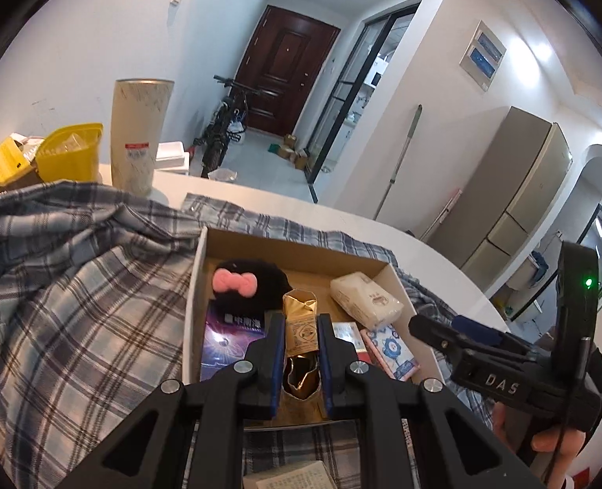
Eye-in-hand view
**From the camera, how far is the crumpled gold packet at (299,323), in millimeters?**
110mm

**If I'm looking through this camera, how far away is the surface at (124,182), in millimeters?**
252mm

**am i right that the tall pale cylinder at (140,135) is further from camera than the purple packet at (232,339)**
yes

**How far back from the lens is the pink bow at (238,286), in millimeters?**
174mm

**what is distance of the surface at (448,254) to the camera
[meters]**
1.646m

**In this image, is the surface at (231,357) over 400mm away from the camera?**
no

